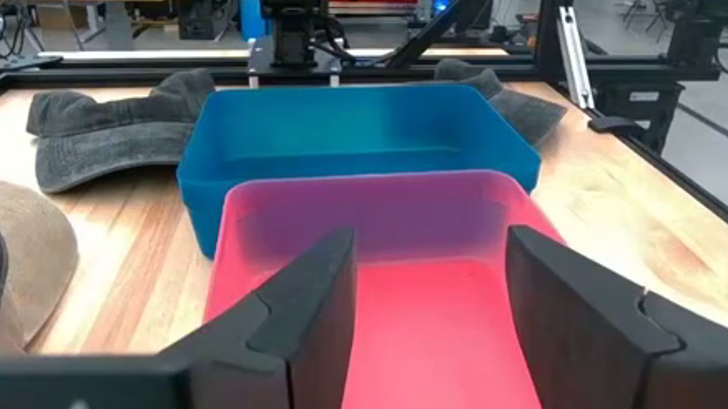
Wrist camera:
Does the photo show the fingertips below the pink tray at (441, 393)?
No.
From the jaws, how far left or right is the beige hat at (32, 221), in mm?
It comes to 251 mm left.
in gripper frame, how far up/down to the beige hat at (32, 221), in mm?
The gripper should go 108 mm down.
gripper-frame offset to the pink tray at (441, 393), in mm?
It's 19 mm right, 157 mm down and 129 mm forward in the gripper's frame.
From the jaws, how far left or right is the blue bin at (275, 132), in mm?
It comes to 120 mm left.
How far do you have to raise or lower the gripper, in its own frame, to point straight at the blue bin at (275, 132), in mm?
The up/down offset of the blue bin at (275, 132) from the tool axis, in the gripper's frame, is 99 mm down.
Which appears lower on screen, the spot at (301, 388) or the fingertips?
The spot at (301, 388) is lower in the frame.
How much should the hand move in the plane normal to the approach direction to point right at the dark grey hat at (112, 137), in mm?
Shift 254 mm left and 88 mm down.
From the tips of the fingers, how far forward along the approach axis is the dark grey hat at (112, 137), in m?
0.357 m more.
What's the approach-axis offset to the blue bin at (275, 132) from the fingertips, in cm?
41.0 cm or so.
